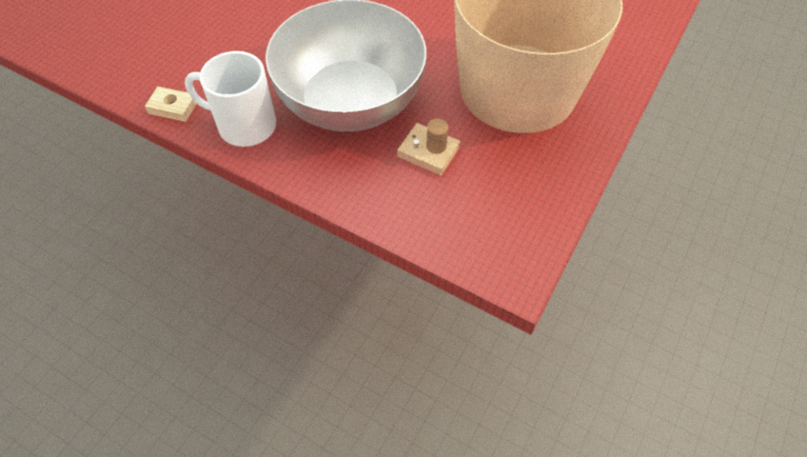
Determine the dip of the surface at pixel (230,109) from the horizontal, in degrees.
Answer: 90°.
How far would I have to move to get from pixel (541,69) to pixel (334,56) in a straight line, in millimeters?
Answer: 348 mm.
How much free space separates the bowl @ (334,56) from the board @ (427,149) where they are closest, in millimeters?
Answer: 28 mm.
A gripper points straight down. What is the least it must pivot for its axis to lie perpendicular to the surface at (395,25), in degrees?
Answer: 80°.
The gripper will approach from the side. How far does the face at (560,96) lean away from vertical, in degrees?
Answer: 7°.
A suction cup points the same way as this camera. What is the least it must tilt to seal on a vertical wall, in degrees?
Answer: 58°.
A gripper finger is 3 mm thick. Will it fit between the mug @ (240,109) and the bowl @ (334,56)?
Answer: Yes.
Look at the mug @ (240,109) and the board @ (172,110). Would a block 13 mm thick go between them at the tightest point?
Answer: Yes.
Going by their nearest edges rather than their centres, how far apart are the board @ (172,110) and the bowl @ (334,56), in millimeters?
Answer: 128 mm.
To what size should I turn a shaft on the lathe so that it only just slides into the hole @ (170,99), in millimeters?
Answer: 21 mm.
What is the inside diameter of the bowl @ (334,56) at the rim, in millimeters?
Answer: 220 mm.
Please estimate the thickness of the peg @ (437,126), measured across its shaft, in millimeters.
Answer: 29 mm.
